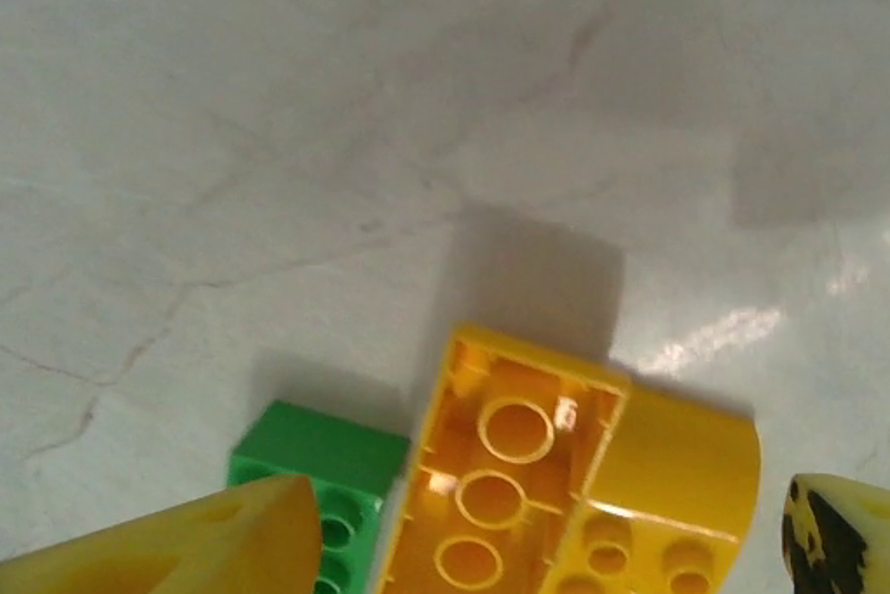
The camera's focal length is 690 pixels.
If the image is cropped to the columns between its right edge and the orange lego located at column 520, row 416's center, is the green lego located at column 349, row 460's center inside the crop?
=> no
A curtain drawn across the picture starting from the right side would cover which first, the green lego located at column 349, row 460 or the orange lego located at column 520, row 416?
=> the orange lego
